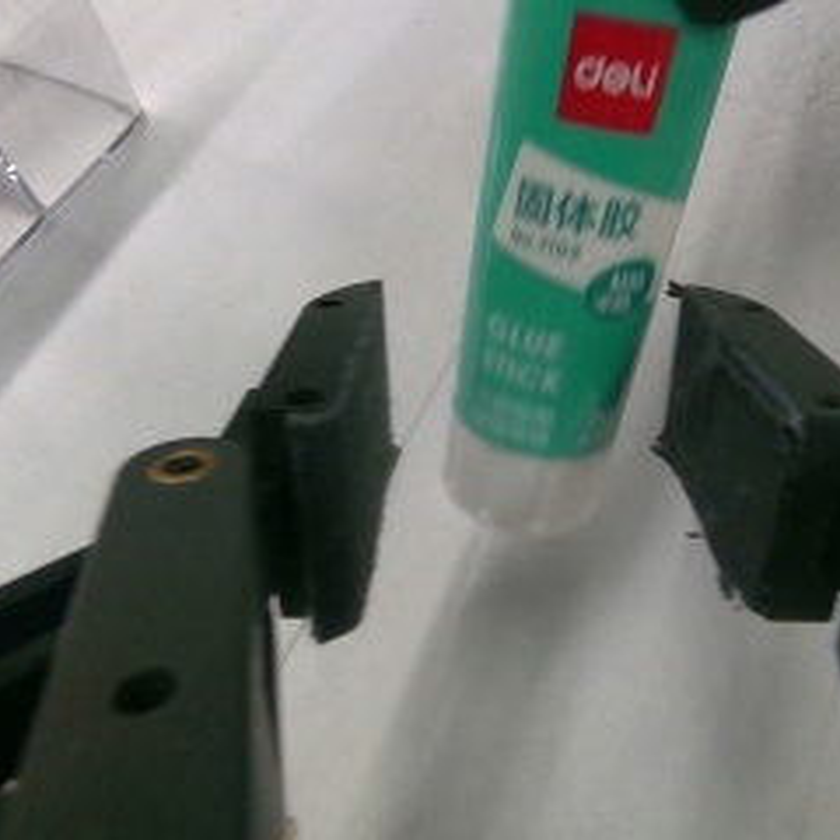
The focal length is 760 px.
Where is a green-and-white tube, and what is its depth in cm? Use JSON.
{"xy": [610, 68], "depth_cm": 8.5}
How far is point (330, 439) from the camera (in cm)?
8.1
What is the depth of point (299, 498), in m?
0.083
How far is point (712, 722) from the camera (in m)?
0.133
